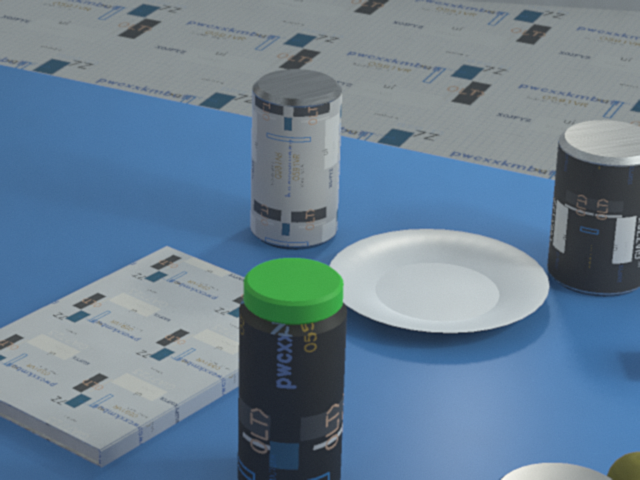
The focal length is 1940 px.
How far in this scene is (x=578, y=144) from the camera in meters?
1.364

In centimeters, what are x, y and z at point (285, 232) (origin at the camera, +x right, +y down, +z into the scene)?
(-2.6, -0.6, 143.8)

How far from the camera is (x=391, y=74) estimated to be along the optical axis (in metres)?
3.613

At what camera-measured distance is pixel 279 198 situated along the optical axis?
1.427m

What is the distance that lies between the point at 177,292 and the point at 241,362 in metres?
0.247

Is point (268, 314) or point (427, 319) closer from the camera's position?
point (268, 314)

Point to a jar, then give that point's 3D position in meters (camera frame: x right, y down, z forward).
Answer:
(291,371), at (-0.016, 0.075, 1.097)

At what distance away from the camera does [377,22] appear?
12.669ft

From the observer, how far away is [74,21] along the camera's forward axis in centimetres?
382.0

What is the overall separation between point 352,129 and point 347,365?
209.8 centimetres

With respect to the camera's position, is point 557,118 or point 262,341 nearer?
point 262,341

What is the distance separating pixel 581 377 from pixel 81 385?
1.087 ft

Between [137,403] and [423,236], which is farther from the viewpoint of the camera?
[423,236]

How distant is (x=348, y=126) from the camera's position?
3.388 m

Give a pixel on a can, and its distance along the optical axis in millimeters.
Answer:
(295, 158), 1411 millimeters

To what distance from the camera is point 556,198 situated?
1388 millimetres

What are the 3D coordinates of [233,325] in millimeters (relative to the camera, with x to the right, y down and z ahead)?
(-59, 58, 1317)

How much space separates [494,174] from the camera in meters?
1.580

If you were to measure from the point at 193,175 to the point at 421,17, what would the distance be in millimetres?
2385
